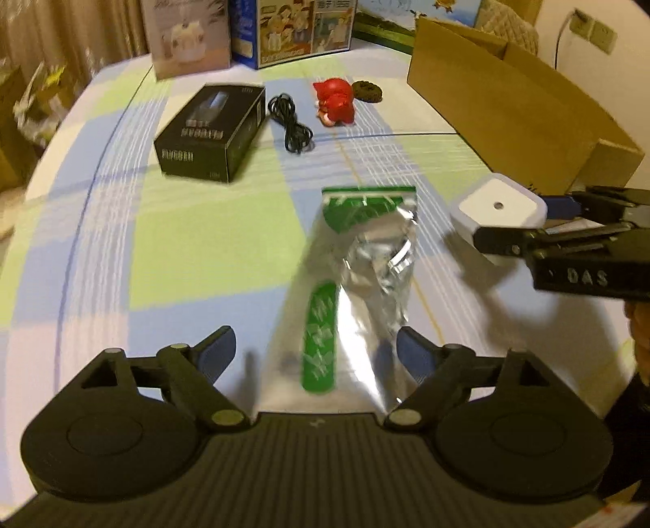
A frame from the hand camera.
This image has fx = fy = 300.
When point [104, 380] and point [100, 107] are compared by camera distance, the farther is point [100, 107].
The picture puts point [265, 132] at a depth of 32.2cm.
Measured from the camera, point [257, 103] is 29.3cm away.
